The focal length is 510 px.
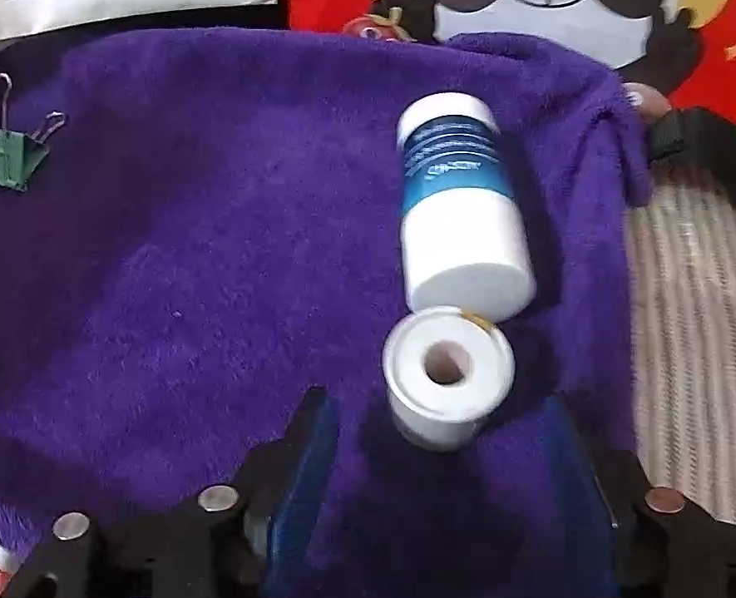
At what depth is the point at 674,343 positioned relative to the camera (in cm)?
15.4

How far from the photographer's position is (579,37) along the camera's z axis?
0.173m

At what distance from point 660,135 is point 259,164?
0.164 m

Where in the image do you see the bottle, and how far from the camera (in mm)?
(461, 205), 139 mm

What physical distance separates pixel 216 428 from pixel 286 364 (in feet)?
0.095

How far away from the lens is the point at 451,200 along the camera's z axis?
0.141 metres

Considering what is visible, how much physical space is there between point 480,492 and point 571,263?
7.6 cm

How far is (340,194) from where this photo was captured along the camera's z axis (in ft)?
0.609

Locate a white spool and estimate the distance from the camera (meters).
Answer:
(448, 375), 0.124 meters

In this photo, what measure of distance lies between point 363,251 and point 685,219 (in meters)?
0.135

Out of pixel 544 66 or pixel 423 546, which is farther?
pixel 544 66

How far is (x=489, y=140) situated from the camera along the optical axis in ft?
0.512

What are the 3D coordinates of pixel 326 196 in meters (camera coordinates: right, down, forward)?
(-0.016, -0.037, 0.186)

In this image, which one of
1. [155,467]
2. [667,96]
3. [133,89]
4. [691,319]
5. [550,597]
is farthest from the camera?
[133,89]

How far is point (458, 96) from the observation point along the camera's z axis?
0.164 metres

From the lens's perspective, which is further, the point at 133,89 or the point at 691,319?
the point at 133,89

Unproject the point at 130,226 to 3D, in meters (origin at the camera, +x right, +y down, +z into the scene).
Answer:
(-0.093, -0.027, 0.184)

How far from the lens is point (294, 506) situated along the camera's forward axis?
8.0cm

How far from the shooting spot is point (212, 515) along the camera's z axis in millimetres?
74
